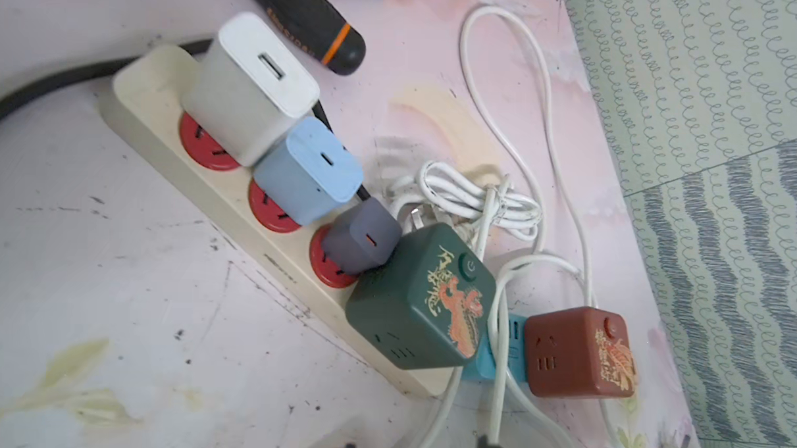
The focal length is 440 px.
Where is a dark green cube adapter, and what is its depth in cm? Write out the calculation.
Pixel: (423, 296)
Edges: (386, 261), (475, 353)
Apparent span = sqrt((475 - 386)^2 + (353 - 261)^2) = 128 px
Physical span ≈ 6.5 cm
Distance from the camera = focal length * physical span / apparent span = 440 * 6.5 / 128 = 22.3 cm
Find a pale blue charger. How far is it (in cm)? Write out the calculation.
Pixel: (308, 175)
Edges: (279, 205), (341, 144)
Apparent span = sqrt((341 - 279)^2 + (205 - 144)^2) = 87 px
Physical span ≈ 4.6 cm
Distance from the camera = focal length * physical span / apparent span = 440 * 4.6 / 87 = 23.3 cm
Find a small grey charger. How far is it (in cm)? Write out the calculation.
Pixel: (362, 235)
Edges: (336, 264), (390, 213)
Apparent span = sqrt((390 - 336)^2 + (264 - 213)^2) = 74 px
Physical span ≈ 4.2 cm
Distance from the camera = focal length * physical span / apparent span = 440 * 4.2 / 74 = 25.0 cm
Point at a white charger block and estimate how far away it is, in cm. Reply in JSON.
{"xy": [251, 91], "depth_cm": 19.5}
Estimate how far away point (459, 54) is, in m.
0.45
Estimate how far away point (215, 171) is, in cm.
23.1
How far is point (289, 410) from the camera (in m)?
0.26
